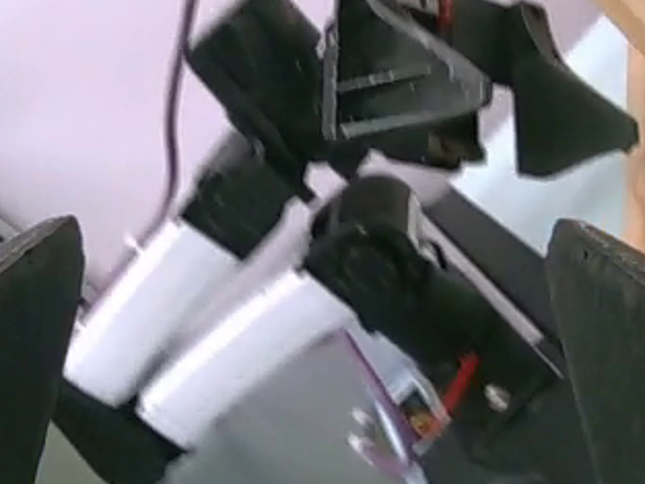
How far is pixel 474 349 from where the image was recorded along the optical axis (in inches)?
21.83

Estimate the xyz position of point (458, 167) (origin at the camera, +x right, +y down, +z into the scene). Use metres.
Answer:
(0.073, -0.040, 0.433)

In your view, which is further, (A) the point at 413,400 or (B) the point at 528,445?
(A) the point at 413,400

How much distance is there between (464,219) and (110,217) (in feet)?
1.227

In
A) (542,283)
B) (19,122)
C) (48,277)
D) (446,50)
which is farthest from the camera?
(19,122)

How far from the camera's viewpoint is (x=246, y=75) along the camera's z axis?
1.544 feet

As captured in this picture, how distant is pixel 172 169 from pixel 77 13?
0.184 metres

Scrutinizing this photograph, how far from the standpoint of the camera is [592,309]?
128 mm

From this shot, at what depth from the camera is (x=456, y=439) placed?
52.6 centimetres

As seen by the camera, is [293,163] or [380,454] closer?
[293,163]

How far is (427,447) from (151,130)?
45.2 cm

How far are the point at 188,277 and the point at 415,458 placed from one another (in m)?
0.191

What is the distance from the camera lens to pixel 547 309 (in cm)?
55.1

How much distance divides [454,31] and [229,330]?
0.891 ft

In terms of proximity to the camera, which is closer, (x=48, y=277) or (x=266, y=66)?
(x=48, y=277)

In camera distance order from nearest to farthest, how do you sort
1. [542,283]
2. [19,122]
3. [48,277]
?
1. [48,277]
2. [542,283]
3. [19,122]

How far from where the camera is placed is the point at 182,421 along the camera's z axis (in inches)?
24.39

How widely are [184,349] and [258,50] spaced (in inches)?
9.77

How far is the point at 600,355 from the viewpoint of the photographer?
0.409 ft

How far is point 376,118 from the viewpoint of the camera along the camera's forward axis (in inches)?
14.46

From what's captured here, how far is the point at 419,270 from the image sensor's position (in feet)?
1.738

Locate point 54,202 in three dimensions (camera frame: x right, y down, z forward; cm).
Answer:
(-28.0, -4.2, 84.1)

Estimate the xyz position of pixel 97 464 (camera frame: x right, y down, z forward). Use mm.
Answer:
(-170, 167, 627)
